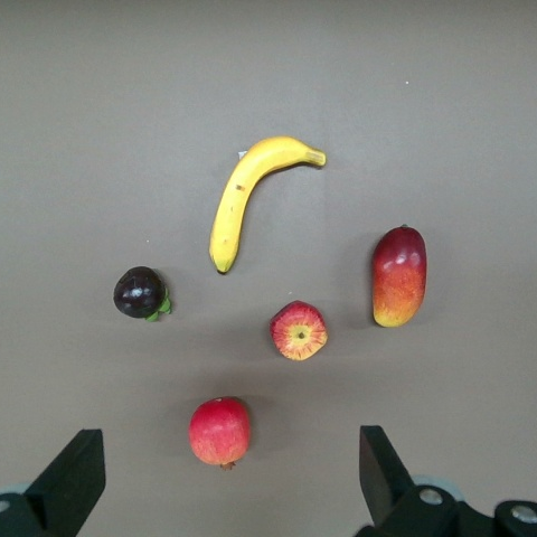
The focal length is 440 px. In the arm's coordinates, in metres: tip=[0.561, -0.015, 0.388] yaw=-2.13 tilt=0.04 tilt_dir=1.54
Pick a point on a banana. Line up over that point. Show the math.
Banana: pixel (274, 153)
Going straight down, the gripper lands at: (264, 289)
Error right in the picture ≈ 0.016 m
Error up in the picture ≈ 0.163 m
Picture right, in the arm's axes = (cos(yaw), sin(yaw)) = (cos(-2.13), sin(-2.13)) = (-0.531, -0.848)
Picture up, in the arm's axes = (-sin(yaw), cos(yaw)) = (0.848, -0.531)
Move = error right × picture right + error up × picture up = 0.016 × (-0.531, -0.848) + 0.163 × (0.848, -0.531) = (0.130, -0.100) m
New position = tip + move = (0.561, -0.015) + (0.130, -0.100) = (0.691, -0.115) m
Length of the move = √(0.130² + (-0.100)²) = 0.164 m
Lined up before moving (within 0.02 m)? 0.164 ≥ 0.02, so no
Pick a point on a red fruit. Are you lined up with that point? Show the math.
Red fruit: pixel (219, 427)
Going straight down, the gripper lands at: (264, 289)
Error right in the picture ≈ -0.052 m
Error up in the picture ≈ -0.156 m
Picture right, in the arm's axes = (cos(yaw), sin(yaw)) = (cos(-2.13), sin(-2.13)) = (-0.531, -0.848)
Picture up, in the arm's axes = (-sin(yaw), cos(yaw)) = (0.848, -0.531)
Move = error right × picture right + error up × picture up = -0.052 × (-0.531, -0.848) + (-0.156) × (0.848, -0.531) = (-0.105, 0.127) m
New position = tip + move = (0.561, -0.015) + (-0.105, 0.127) = (0.456, 0.112) m
Length of the move = √((-0.105)² + 0.127²) = 0.165 m
Lined up (within 0.02 m)? 0.165 ≥ 0.02, so no
